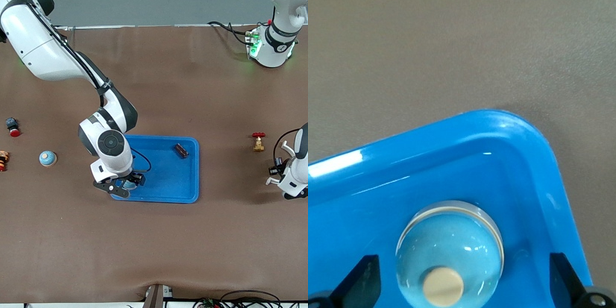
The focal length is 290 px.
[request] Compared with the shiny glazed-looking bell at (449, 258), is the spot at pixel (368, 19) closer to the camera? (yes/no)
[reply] no
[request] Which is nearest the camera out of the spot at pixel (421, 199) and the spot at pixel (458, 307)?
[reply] The spot at pixel (458, 307).
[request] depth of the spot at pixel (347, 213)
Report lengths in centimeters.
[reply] Approximately 18.4 cm.
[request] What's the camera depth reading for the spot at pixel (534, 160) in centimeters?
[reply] Maybe 14.4 cm.
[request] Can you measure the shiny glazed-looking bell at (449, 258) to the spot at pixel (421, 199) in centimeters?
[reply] It's about 4.6 cm.
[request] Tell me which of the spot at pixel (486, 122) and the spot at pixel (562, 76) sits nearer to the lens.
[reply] That would be the spot at pixel (486, 122).
